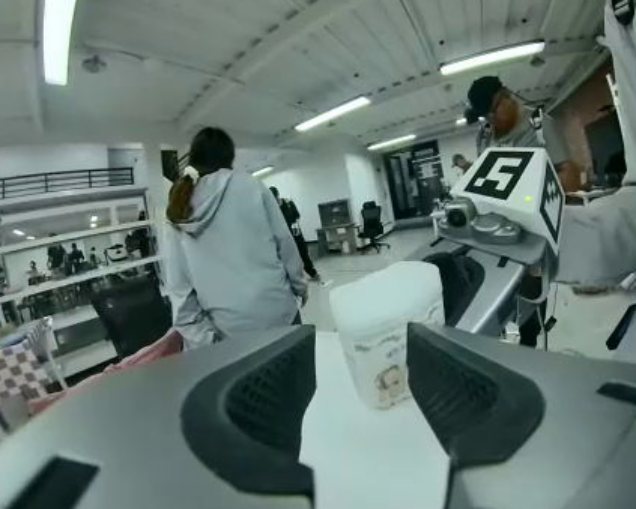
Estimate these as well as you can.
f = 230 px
Input: Does point (548, 280) lie farther from the camera than point (337, 3)?
Output: No
Input: How far from the camera would you say the container @ (384, 337) is?
Output: Close to 12.5 centimetres.
Input: Check whether the distance from the camera to point (510, 243) exceeds 20 centimetres.
Output: No
Input: quick q: point (316, 119) under 150 centimetres from the cam?
Output: No
Input: how far away is the container @ (384, 337) from point (492, 182)
Output: Looks like 14.9 centimetres.
Input: How far is point (387, 314) from where the picture was taken?
Output: About 12.5 centimetres from the camera.
Input: Can you tell how far point (492, 182) is from the camera?
Output: Maybe 14.6 centimetres.
Input: Looking at this photo, what's the depth of point (328, 105)?
Output: The camera is 348.8 centimetres from point (328, 105).
